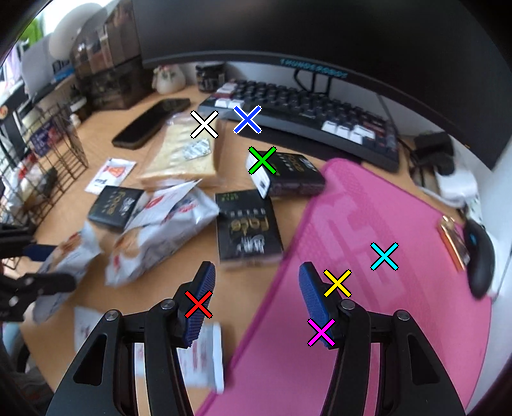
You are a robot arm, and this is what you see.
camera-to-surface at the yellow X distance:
6 in
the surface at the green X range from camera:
7 in
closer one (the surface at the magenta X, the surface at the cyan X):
the surface at the magenta X
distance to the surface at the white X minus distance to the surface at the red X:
6 in
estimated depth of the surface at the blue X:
10 in
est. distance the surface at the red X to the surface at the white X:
9 in
